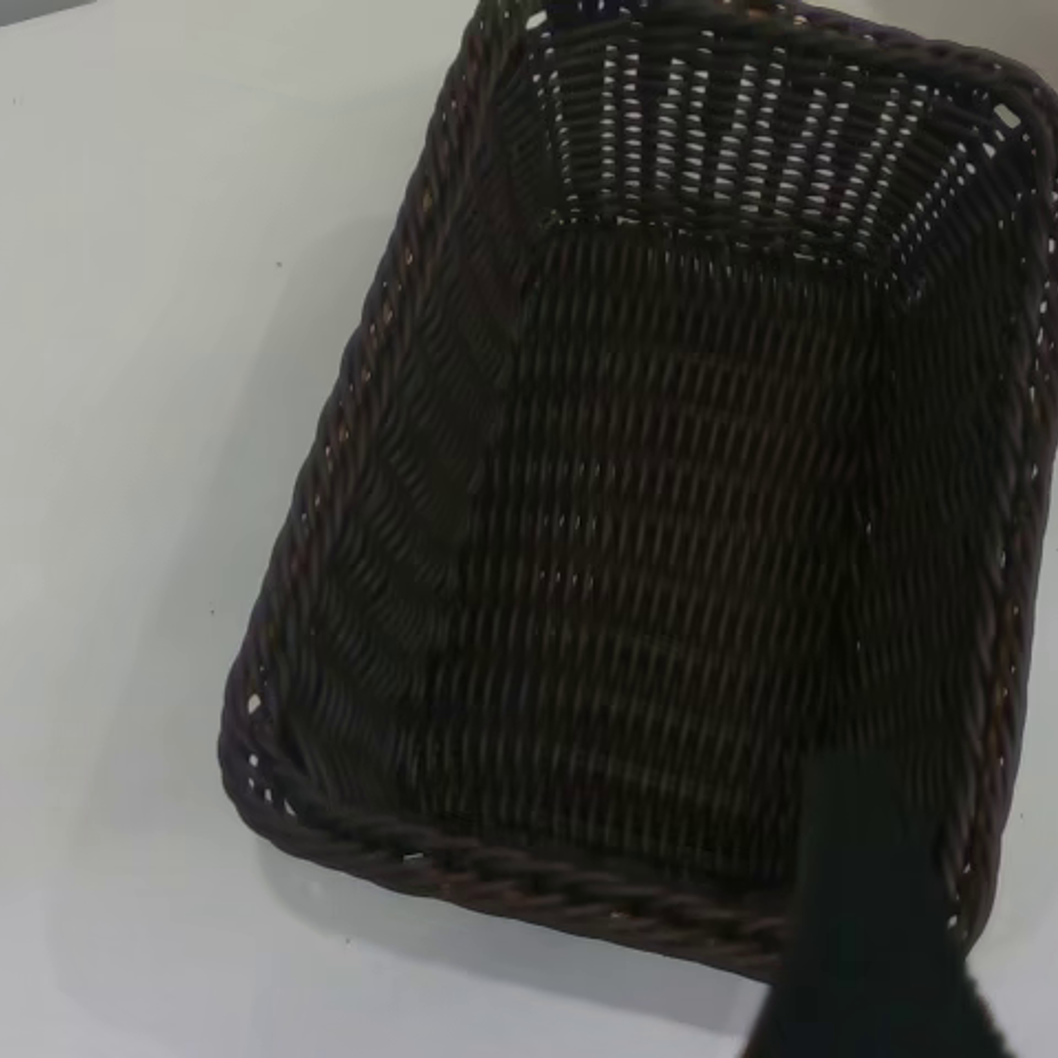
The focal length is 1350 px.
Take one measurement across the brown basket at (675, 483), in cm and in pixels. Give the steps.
Actual size ≈ 20.3 cm
Opposite edges: (338, 385), (1039, 553)
Apparent size = √((1039 - 338)² + (553 - 385)²) = 721 px
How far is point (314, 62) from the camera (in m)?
0.567
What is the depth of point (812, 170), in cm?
49.1
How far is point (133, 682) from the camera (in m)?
0.454
